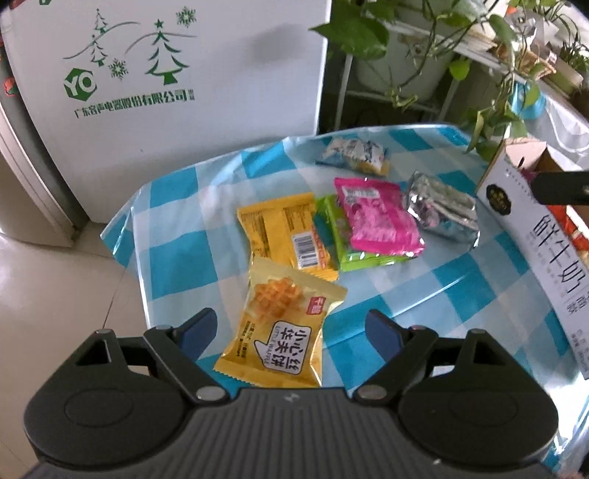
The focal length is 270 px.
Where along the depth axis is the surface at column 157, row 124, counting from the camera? 32.6 cm
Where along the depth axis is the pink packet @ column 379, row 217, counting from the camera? 21.4 cm
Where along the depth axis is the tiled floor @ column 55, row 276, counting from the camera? 49.9 cm
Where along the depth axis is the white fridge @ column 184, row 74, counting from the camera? 26.3 cm
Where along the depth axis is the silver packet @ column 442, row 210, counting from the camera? 22.4 cm
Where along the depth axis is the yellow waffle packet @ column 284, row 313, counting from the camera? 17.9 cm
